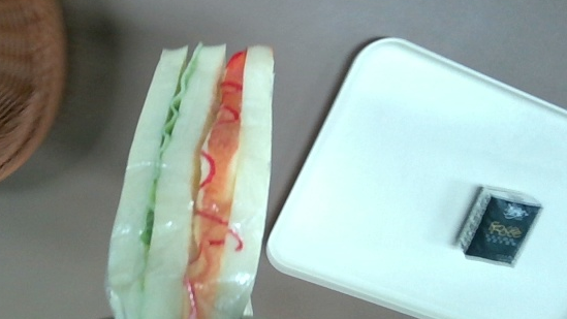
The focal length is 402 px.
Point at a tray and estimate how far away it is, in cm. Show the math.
Position in the image: (391, 185)
Opposite edges: (410, 314), (489, 78)
Size in the image = √((489 − 410)² + (314 − 78)²) = 249 px
True size ≈ 27.1 cm
Depth = focal length × true size ÷ size in the image = 402 × 27.1 ÷ 249 = 43.8 cm
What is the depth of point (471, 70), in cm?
37.5
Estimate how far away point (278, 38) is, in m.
0.369
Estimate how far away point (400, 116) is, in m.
0.389
